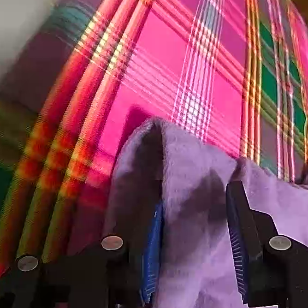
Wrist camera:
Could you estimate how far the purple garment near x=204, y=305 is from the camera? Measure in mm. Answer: About 128 mm.
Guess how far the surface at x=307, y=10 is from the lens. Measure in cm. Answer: About 148.8 cm.
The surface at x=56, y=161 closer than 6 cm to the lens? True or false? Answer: False.
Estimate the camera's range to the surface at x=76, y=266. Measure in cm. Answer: About 7.6 cm.
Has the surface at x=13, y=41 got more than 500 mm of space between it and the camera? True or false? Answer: True.
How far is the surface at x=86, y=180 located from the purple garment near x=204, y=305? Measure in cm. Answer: About 8.4 cm.
